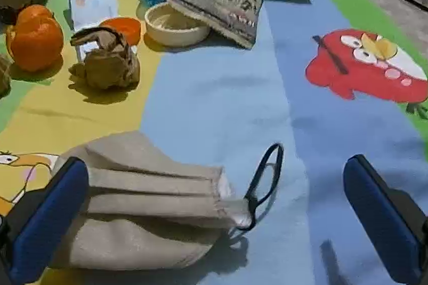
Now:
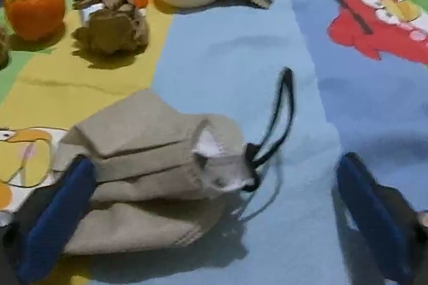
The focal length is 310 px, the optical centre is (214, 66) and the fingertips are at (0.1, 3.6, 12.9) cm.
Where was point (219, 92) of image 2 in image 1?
[201, 129]
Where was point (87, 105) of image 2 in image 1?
[81, 135]
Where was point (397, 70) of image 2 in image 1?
[369, 109]
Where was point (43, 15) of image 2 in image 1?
[42, 48]
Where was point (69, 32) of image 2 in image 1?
[66, 66]
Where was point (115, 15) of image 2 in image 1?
[109, 56]
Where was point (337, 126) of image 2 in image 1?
[306, 162]
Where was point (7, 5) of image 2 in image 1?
[8, 36]
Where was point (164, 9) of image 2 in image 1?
[154, 47]
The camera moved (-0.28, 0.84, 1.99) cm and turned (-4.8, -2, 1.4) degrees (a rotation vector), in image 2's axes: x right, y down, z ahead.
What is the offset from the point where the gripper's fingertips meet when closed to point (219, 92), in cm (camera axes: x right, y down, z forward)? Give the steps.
In image 1: (201, 129)
Lens distortion: too large to triangulate
Estimated depth ≈ 16.8 cm
Right of the camera = (x − centre x) × depth / focal length = (219 − 214) × 16.8 / 310 = 0.3 cm
Down from the camera = (y − centre y) × depth / focal length = (92 − 66) × 16.8 / 310 = 1.4 cm
From the fingertips = (right, down, depth) − fingertips = (0.3, 1.4, 16.8) − (0.1, 3.6, 12.9) = (0.2, -2.2, 3.9) cm
Would the fingertips close on that exact spot? no
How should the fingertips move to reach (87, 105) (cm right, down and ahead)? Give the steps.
In image 1: (81, 135)
Lens distortion: too large to triangulate
Estimated depth ≈ 16.0 cm
Right of the camera ≈ -7.0 cm
Down from the camera ≈ 2.1 cm
From the fingertips = (right, down, depth) − fingertips = (-7.0, 2.1, 16.0) − (0.1, 3.6, 12.9) = (-7.1, -1.5, 3.1) cm
Would the fingertips close on that exact spot? no
